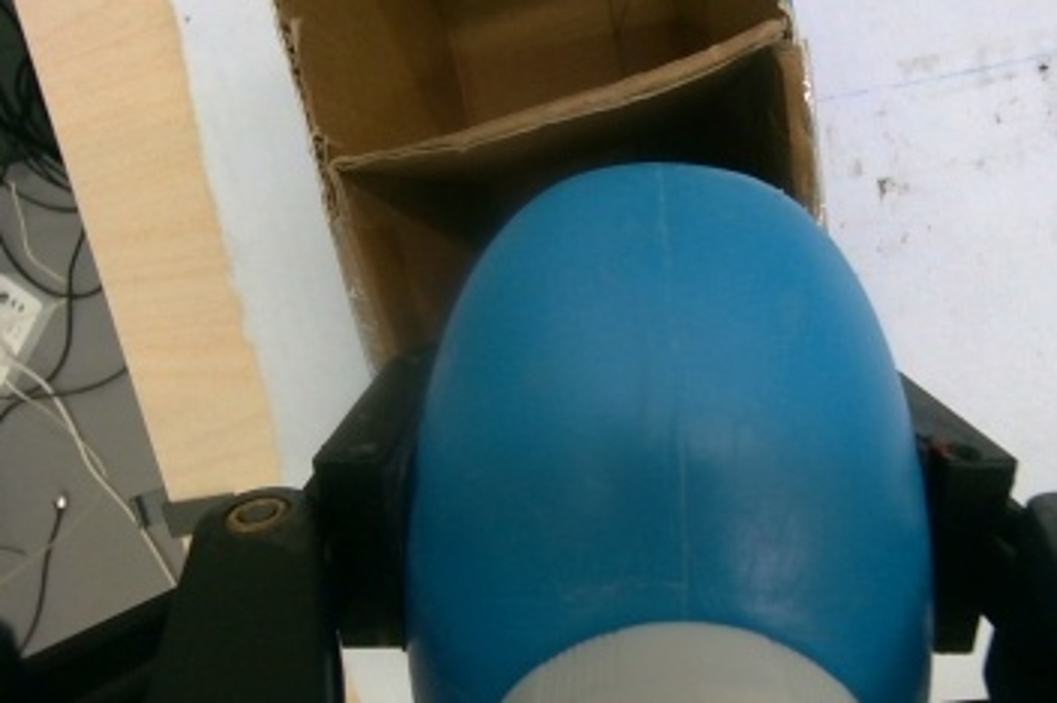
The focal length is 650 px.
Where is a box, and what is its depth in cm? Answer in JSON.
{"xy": [484, 88], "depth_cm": 28.6}
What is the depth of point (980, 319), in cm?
28.0
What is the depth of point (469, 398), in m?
0.075
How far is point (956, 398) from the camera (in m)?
0.286
